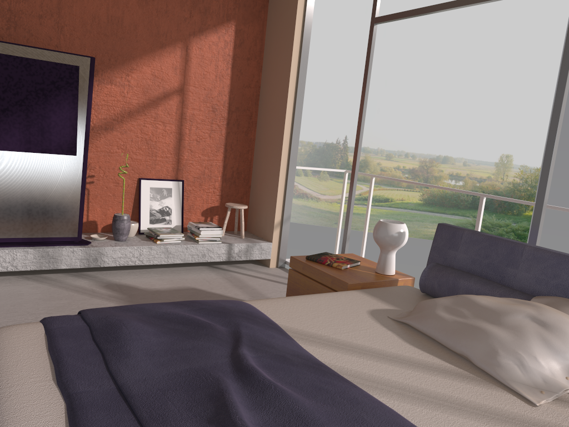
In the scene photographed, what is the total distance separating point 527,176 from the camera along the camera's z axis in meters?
20.8

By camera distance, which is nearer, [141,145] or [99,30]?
[99,30]

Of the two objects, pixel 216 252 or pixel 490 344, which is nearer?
pixel 490 344

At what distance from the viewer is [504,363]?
181cm

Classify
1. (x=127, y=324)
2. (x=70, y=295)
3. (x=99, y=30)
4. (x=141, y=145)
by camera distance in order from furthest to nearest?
(x=141, y=145) > (x=99, y=30) > (x=70, y=295) > (x=127, y=324)

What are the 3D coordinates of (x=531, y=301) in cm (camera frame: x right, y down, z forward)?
(113, 40, 226)

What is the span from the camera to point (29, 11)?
4.13 metres

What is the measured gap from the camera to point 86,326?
1856 mm

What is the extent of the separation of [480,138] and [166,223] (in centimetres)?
1875

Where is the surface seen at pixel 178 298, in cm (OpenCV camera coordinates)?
(-85, 68, 396)

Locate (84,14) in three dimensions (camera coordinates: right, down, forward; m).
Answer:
(-1.76, -1.76, 4.35)

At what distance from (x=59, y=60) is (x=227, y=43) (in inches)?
69.1

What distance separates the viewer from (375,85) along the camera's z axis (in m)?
21.1

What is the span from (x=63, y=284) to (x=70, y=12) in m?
2.35

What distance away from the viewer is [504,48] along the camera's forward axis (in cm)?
2025

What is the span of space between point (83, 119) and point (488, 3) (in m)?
20.4

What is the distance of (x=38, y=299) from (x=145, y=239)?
123cm

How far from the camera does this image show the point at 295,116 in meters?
4.99

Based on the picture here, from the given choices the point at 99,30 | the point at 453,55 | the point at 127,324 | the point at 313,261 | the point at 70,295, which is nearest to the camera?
the point at 127,324

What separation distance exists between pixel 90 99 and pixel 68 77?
0.23m

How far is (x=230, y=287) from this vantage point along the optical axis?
4.39 meters

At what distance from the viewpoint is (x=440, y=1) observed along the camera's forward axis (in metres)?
20.3

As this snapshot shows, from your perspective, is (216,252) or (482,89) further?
(482,89)
